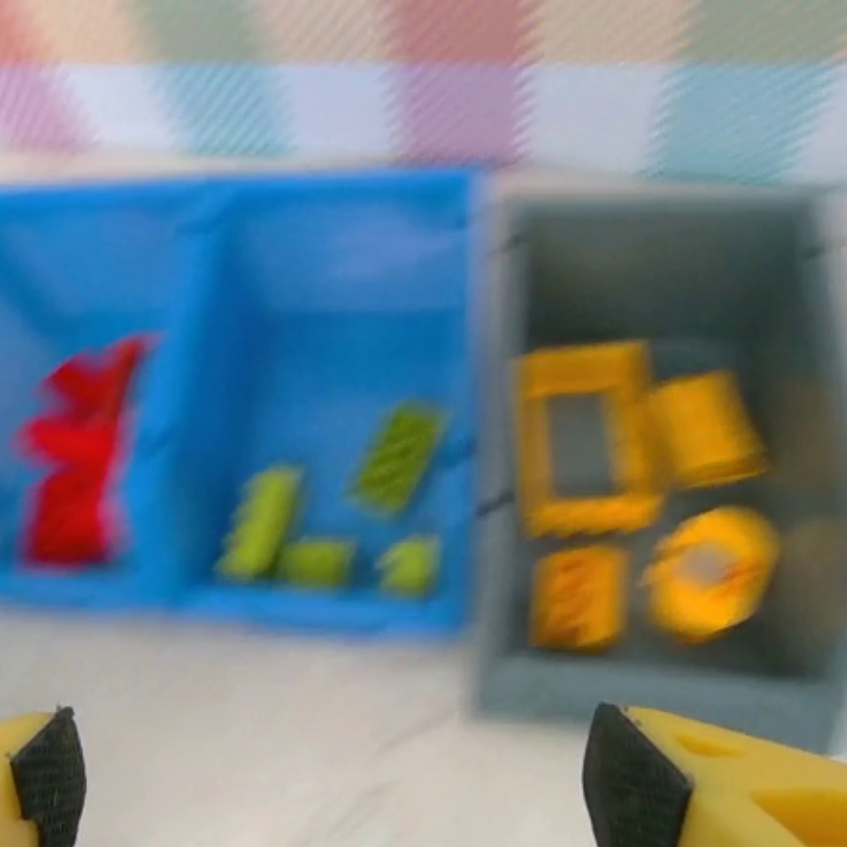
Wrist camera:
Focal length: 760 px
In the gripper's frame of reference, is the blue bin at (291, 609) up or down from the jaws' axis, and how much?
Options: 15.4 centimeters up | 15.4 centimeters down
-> 15.4 centimeters down
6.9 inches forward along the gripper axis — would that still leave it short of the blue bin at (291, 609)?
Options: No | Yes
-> Yes
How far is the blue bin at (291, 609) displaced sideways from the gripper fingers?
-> 1.7 centimeters left
